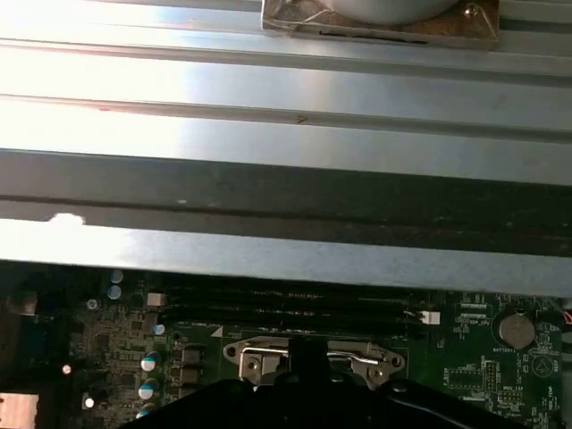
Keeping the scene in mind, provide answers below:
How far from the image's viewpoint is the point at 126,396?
199 mm

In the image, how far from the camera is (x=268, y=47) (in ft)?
0.79

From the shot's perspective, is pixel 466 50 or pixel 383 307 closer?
pixel 383 307

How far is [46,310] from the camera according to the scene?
0.20 m

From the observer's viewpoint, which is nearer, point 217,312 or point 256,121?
point 217,312

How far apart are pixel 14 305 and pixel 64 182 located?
165 mm

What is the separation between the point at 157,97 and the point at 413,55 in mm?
176

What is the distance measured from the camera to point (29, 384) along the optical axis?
17.9cm

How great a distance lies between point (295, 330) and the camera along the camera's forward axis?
0.20 metres

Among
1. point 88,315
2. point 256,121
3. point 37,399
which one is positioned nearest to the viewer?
point 37,399

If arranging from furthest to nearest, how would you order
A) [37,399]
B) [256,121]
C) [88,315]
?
1. [256,121]
2. [88,315]
3. [37,399]

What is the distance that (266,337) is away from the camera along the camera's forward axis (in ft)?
0.66

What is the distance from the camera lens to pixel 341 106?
0.24 metres

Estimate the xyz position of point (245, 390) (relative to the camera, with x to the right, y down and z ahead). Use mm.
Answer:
(-11, 48, 100)

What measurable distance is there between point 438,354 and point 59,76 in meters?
0.30

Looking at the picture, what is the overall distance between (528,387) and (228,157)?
0.740 ft

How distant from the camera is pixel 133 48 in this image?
0.24 metres

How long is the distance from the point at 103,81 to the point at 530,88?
0.952 ft

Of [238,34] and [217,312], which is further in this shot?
[238,34]

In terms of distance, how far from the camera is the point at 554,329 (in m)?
0.20

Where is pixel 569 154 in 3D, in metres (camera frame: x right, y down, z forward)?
(0.190, -0.043, 0.232)

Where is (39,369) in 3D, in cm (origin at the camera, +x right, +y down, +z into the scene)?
(-13.5, 8.3, 19.3)

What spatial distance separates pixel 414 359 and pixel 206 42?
24.2 cm
